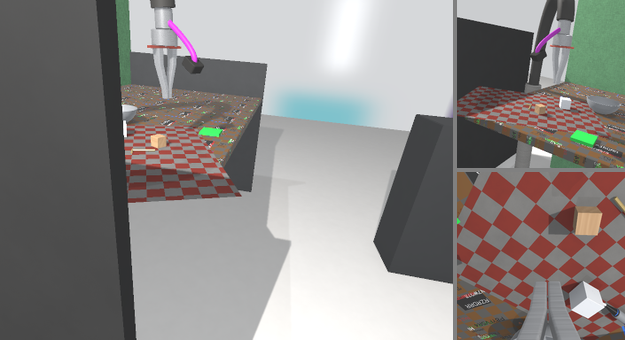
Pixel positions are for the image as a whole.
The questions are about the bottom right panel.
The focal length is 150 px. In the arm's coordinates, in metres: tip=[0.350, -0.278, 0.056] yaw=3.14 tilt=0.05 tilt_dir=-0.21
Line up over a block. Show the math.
Block: pixel (587, 220)
Where the gripper would land: (550, 227)
Gap right in the picture ~ 0.045 m
Gap up in the picture ~ 0.020 m
Picture right, in the arm's axes = (cos(yaw), sin(yaw)) = (cos(3.14), sin(3.14)) = (-1.000, 0.002)
Picture up, in the arm's axes = (-sin(yaw), cos(yaw)) = (-0.002, -1.000)
Move = gap right * picture right + gap up * picture up = 0.045 * (-1.000, 0.002) + 0.020 * (-0.002, -1.000) = (-0.045, -0.020) m
Goal = tip + move = (0.350, -0.278) + (-0.045, -0.020) = (0.305, -0.298) m
Distance to move = sqrt((-0.045)**2 + (-0.020)**2) = 0.049 m
Lined up to begin with (within 0.02 m)? 0.049 >= 0.02, so no
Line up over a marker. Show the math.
Marker: pixel (618, 314)
Where the gripper would land: (550, 227)
Gap right in the picture ~ 0.135 m
Gap up in the picture ~ -0.179 m
Picture right, in the arm's axes = (cos(yaw), sin(yaw)) = (cos(3.14), sin(3.14)) = (-1.000, 0.002)
Picture up, in the arm's axes = (-sin(yaw), cos(yaw)) = (-0.002, -1.000)
Move = gap right * picture right + gap up * picture up = 0.135 * (-1.000, 0.002) + (-0.179) * (-0.002, -1.000) = (-0.135, 0.179) m
Goal = tip + move = (0.350, -0.278) + (-0.135, 0.179) = (0.215, -0.099) m
Distance to move = sqrt((-0.135)**2 + 0.179**2) = 0.224 m
Lined up to begin with (within 0.02 m)? 0.224 >= 0.02, so no
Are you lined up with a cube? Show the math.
Cube: pixel (585, 300)
Where the gripper would land: (550, 227)
Gap right in the picture ~ 0.058 m
Gap up in the picture ~ -0.111 m
Picture right, in the arm's axes = (cos(yaw), sin(yaw)) = (cos(3.14), sin(3.14)) = (-1.000, 0.002)
Picture up, in the arm's axes = (-sin(yaw), cos(yaw)) = (-0.002, -1.000)
Move = gap right * picture right + gap up * picture up = 0.058 * (-1.000, 0.002) + (-0.111) * (-0.002, -1.000) = (-0.058, 0.111) m
Goal = tip + move = (0.350, -0.278) + (-0.058, 0.111) = (0.292, -0.167) m
Distance to move = sqrt((-0.058)**2 + 0.111**2) = 0.125 m
Lined up (within 0.02 m)? 0.125 >= 0.02, so no
